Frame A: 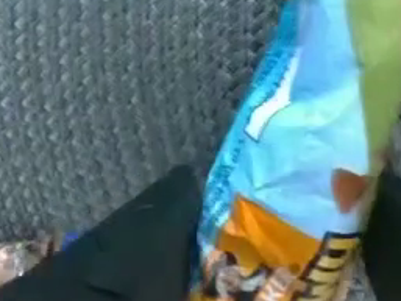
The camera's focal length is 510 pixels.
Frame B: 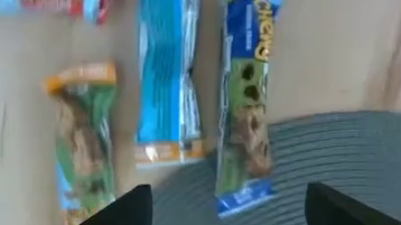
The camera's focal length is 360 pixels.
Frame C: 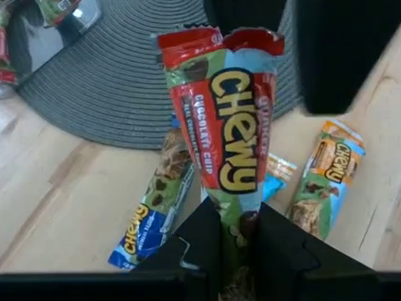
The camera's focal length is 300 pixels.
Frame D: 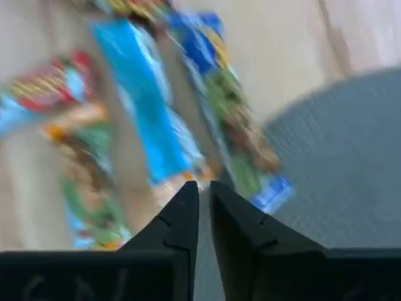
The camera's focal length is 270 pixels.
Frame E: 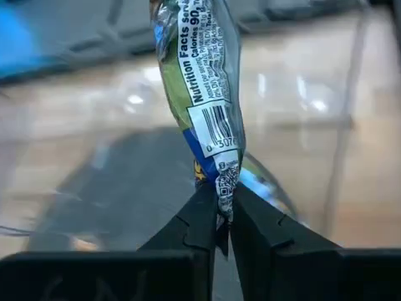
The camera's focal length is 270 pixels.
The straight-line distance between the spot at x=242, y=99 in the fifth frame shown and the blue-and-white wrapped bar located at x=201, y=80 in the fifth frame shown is 9.4 inches.
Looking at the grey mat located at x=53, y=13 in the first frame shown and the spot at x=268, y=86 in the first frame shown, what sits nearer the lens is the spot at x=268, y=86 in the first frame shown.
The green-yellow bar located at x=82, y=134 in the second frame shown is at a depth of 7.9 inches.
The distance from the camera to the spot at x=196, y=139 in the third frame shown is 3.3 inches.
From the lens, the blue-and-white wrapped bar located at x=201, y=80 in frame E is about 4.1 inches away.
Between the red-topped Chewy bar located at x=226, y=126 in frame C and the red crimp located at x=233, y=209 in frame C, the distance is 1.0 inches.
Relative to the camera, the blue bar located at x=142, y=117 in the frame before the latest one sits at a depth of 6.5 inches.
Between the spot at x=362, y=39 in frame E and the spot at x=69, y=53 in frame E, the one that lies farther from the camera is the spot at x=69, y=53 in frame E.
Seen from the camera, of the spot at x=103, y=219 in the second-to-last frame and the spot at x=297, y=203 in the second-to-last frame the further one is the spot at x=297, y=203 in the second-to-last frame.
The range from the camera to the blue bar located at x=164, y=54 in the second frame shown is 7.8 inches.
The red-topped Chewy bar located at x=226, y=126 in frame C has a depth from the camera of 3.1 inches.
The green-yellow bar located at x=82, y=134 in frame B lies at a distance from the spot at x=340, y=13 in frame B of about 6.4 inches.
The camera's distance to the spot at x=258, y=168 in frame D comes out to 6.4 inches.
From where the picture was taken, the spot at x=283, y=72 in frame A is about 3.4 inches away.
